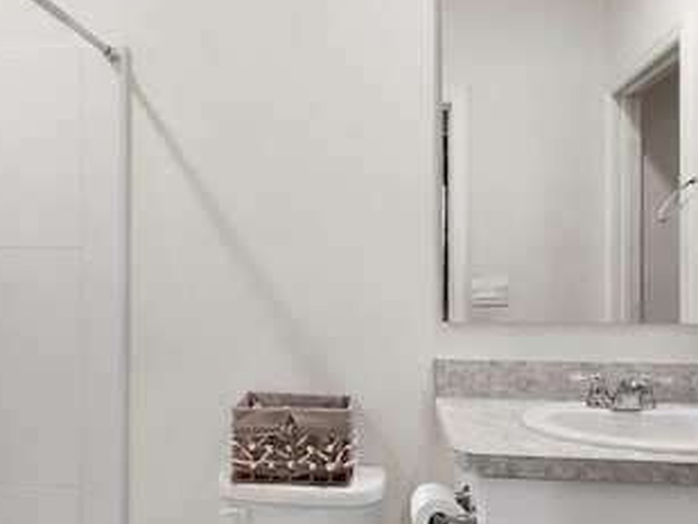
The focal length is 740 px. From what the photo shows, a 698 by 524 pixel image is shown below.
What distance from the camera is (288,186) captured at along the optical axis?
195cm

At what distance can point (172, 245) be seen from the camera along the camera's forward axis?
6.39ft

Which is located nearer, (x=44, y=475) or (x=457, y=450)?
(x=457, y=450)

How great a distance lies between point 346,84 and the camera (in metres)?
1.94

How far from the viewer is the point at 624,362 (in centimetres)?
190

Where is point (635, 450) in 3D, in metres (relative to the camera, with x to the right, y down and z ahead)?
(0.51, 0.34, 1.35)

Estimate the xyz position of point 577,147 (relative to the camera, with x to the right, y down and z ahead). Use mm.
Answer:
(560, -282, 1894)

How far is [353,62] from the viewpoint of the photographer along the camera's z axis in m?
1.94

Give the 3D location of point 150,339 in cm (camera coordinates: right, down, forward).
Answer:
(-54, 21, 195)

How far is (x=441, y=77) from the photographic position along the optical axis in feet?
6.32

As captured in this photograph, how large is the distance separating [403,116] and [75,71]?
87 centimetres

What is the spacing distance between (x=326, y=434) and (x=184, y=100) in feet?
3.13

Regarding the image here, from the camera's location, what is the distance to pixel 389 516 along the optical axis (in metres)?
1.90

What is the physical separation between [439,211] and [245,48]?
669mm

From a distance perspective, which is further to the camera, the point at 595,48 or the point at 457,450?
the point at 595,48

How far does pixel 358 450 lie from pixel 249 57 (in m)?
1.06

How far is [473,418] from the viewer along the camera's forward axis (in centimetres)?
164

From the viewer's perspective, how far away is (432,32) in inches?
76.4

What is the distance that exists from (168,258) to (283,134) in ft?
1.48

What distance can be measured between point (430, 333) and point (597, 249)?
46 cm
